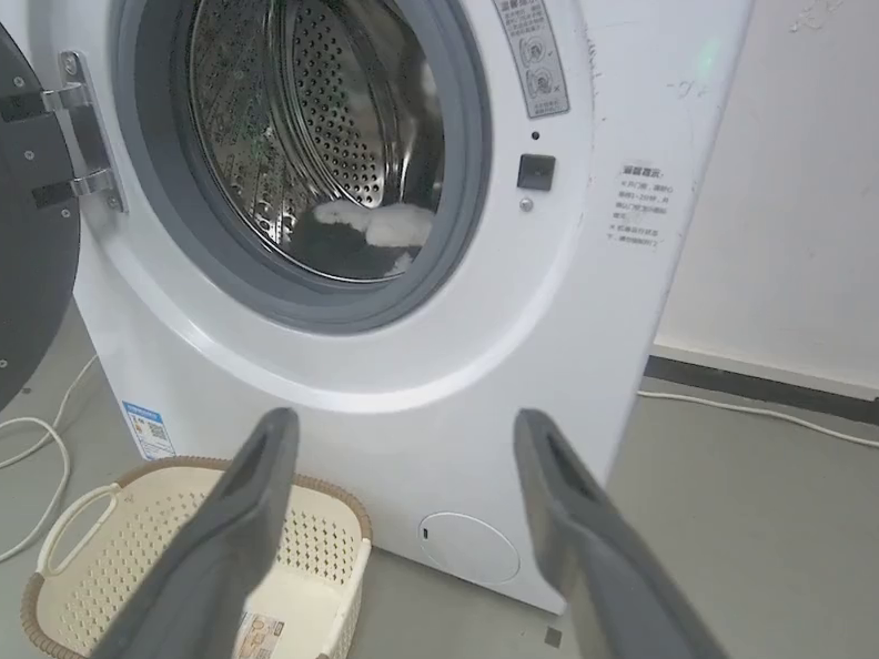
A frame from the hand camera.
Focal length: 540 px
I need the laundry basket at [301, 605] at the printed notice at [642, 189]. Do I move it left or right in the picture?
Answer:
Right
Would the gripper, opening to 3 in, be too small for the printed notice at [642, 189]?
Answer:
No
Tell me: is the printed notice at [642, 189] closer to or farther from the camera than the laundry basket at [301, 605]?
Answer:
Closer
The laundry basket at [301, 605] won't move. To reach it, does the printed notice at [642, 189] go up or down in the image?
Answer:
Down
